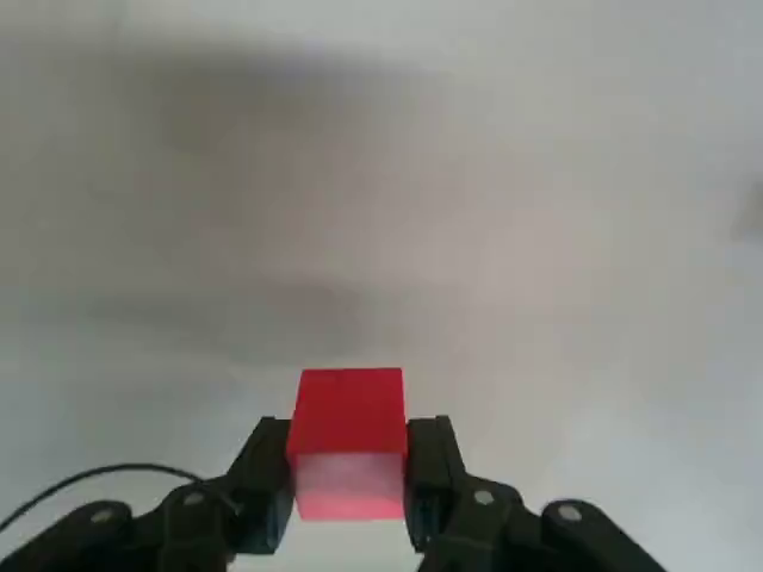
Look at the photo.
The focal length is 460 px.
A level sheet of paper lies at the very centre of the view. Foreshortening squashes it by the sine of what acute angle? 58°
